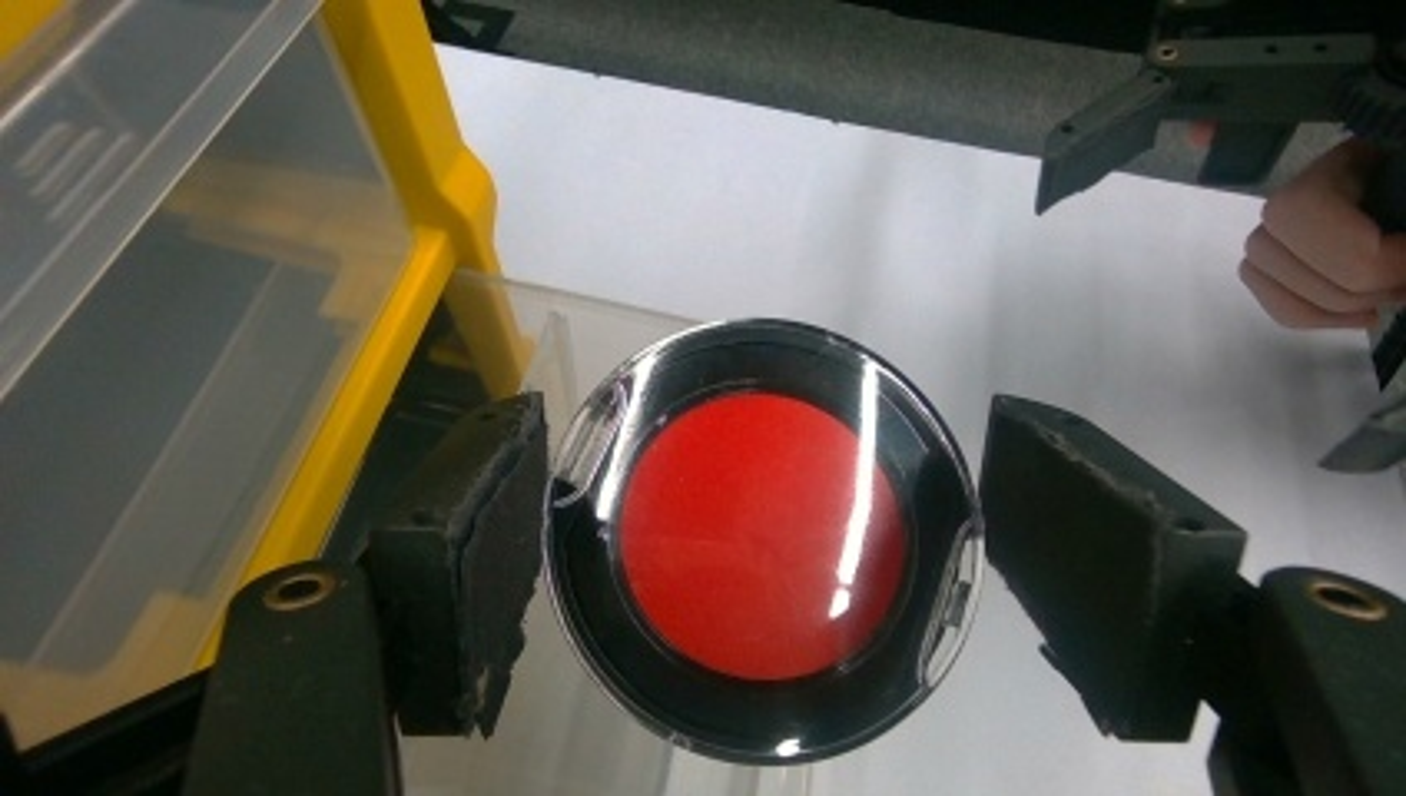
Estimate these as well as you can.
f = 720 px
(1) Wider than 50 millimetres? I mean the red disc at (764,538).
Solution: No
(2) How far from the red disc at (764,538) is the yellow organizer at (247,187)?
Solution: About 99 millimetres
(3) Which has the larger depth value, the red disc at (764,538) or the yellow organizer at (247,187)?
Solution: The yellow organizer
